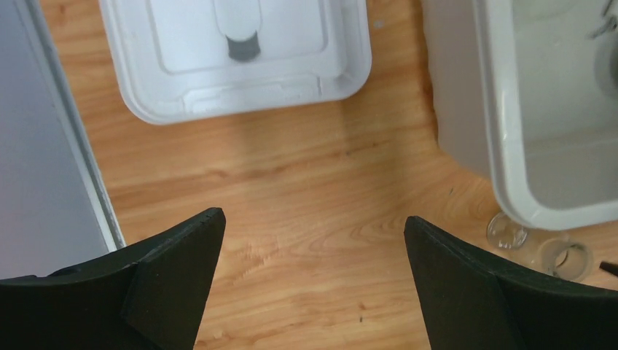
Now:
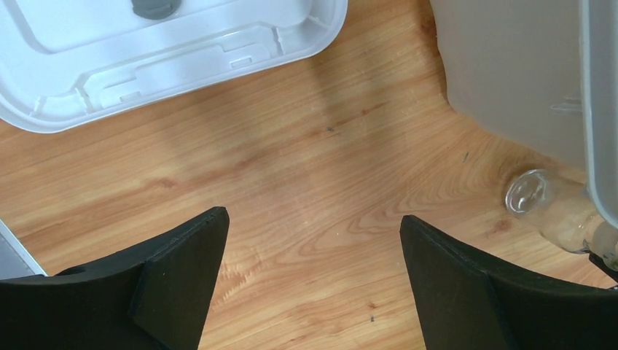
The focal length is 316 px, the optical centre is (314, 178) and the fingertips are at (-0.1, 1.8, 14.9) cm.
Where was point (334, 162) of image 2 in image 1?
[347, 179]
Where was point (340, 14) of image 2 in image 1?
[365, 74]
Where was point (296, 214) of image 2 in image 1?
[312, 214]
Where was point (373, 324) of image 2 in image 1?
[361, 325]
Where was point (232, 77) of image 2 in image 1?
[284, 105]
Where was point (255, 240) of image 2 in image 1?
[277, 230]
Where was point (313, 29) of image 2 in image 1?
[345, 81]
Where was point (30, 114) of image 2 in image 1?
[146, 110]
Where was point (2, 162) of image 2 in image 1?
[118, 140]
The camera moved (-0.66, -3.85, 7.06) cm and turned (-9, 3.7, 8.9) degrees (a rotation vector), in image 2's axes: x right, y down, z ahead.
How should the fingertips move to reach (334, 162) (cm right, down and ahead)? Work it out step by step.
Same point in image 1: (347, 179)
Lens distortion: small
With the camera's turn undone = (347, 179) rotated by (9, -3.7, -8.9) degrees = (323, 126)
Disparity in y = 126 - 162 = -36 px
Pixels from centre = 126 - 178 = -52 px
Depth = (focal length · move down - pixels from centre · move ahead) / disparity = (316 · (-3.85) - (-52) · 7.06) / (-36) = (-1216.6 - (-367.12)) / (-36) = -849.48 / (-36) = 23.6 cm
Right of the camera = (x - centre x) · depth / focal length = (334 - 314) · 23.6 / 316 = 1.5 cm
Down from the camera = (y - centre y) · depth / focal length = (162 - 178) · 23.6 / 316 = -1.2 cm
Offset = (right, down, depth) - fingertips = (1.5, -1.2, 23.6) - (-0.1, 1.8, 14.9) = (1.6, -3.0, 8.7) cm
Between the fingers? no
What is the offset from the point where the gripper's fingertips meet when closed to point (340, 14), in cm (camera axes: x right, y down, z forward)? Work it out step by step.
Same point in image 1: (365, 74)
Lens distortion: small
With the camera's turn undone = (365, 74) rotated by (9, -3.7, -8.9) degrees = (325, 11)
Disparity in x = 325 - 340 = -15 px
Pixels from centre = 325 - 314 = 11 px
Depth = (focal length · move right - pixels from centre · move ahead) / disparity = (316 · (-0.66) - 11 · 7.06) / (-15) = (-208.56 - 77.66) / (-15) = -286.22 / (-15) = 19.1 cm
Right of the camera = (x - centre x) · depth / focal length = (340 - 314) · 19.1 / 316 = 1.6 cm
Down from the camera = (y - centre y) · depth / focal length = (14 - 178) · 19.1 / 316 = -9.9 cm
Offset = (right, down, depth) - fingertips = (1.6, -9.9, 19.1) - (-0.1, 1.8, 14.9) = (1.7, -11.7, 4.2) cm
Between the fingers? no
